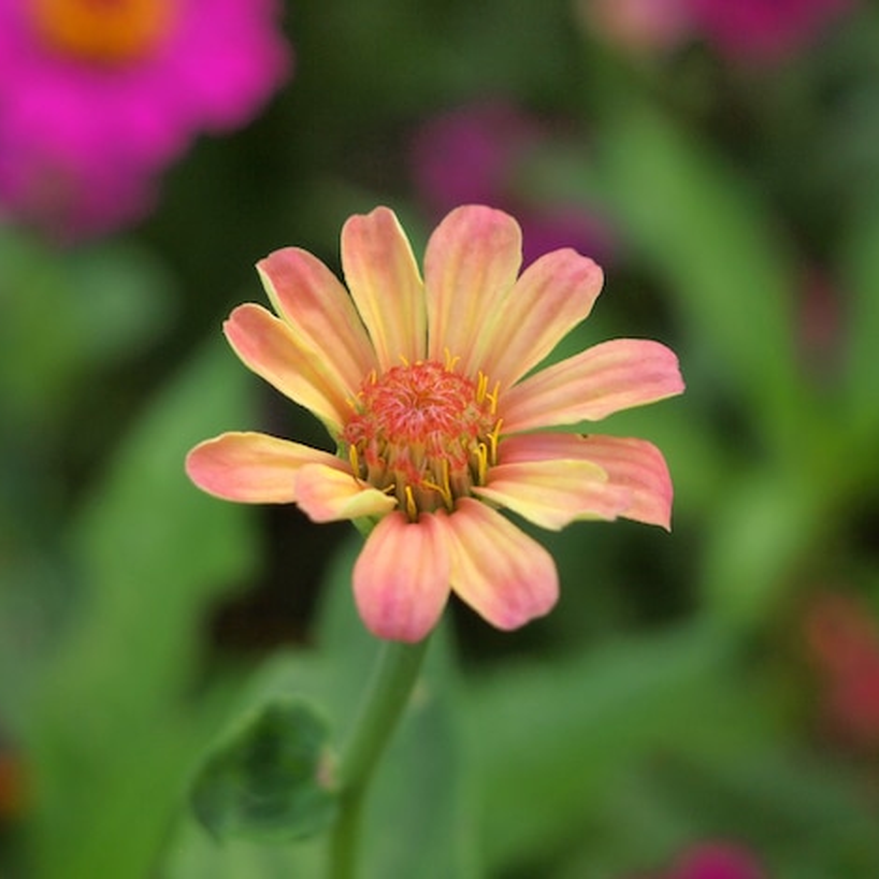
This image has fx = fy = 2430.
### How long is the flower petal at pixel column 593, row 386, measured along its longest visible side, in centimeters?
2

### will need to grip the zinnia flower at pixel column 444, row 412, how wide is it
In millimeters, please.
48

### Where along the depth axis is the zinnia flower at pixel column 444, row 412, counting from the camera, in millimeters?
245

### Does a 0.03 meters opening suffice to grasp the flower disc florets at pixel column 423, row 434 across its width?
Yes.

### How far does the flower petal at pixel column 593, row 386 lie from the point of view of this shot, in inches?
10

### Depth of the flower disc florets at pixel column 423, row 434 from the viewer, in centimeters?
24

